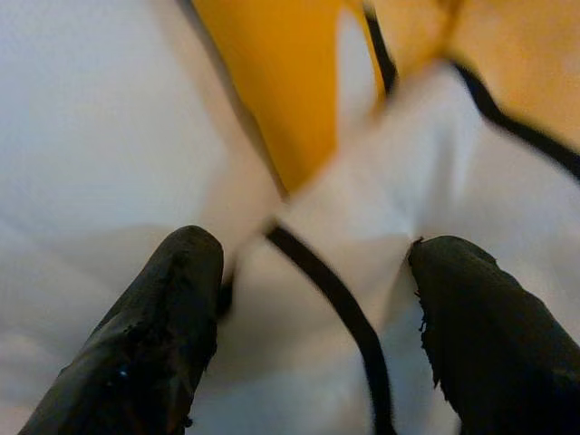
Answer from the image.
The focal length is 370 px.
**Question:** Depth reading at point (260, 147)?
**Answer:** Around 0.119m.

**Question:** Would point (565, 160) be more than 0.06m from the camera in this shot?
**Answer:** Yes.

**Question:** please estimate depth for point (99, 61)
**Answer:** Around 0.107m.

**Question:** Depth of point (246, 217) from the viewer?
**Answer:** Around 0.114m.

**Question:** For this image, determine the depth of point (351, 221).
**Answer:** Around 0.097m.

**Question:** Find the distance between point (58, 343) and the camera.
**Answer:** Around 0.105m.

